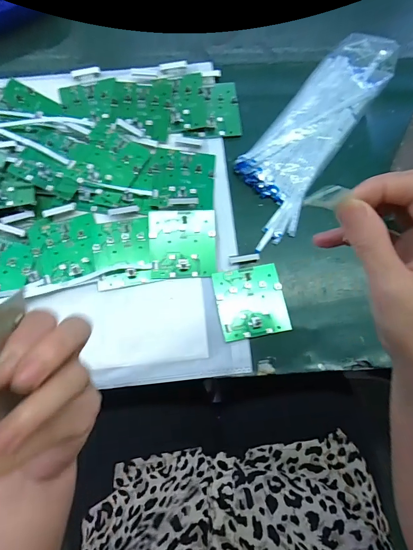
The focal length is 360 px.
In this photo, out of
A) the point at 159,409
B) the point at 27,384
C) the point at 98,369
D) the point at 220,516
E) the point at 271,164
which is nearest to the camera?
the point at 27,384

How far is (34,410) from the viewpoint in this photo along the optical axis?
0.552ft

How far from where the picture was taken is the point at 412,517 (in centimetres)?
27.1

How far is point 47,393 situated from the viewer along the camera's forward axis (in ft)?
0.571

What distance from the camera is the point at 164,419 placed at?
569 millimetres

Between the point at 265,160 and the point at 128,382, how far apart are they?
30.4cm

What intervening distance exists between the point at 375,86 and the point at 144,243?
1.222 feet

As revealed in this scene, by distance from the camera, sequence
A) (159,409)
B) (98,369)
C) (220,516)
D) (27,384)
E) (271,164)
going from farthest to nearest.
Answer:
(159,409) → (271,164) → (98,369) → (220,516) → (27,384)

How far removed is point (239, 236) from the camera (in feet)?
1.420

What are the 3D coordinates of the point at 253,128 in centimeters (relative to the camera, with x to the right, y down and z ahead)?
(6.2, -19.3, 47.7)

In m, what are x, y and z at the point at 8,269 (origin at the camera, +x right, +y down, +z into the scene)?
(-0.216, -0.006, 0.396)

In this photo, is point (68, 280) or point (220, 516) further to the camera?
point (68, 280)

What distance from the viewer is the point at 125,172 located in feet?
1.427

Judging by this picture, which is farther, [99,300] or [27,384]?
[99,300]

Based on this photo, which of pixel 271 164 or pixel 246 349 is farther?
pixel 271 164

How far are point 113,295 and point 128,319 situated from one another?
0.033m

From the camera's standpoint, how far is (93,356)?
0.390 meters

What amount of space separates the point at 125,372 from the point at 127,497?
14.5cm

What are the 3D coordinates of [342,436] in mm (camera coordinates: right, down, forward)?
(166, 197, 443)

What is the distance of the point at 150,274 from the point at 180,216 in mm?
77

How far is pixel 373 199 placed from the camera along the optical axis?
0.669ft

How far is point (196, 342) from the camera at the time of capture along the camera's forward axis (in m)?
0.400

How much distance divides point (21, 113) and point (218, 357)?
38.7 cm
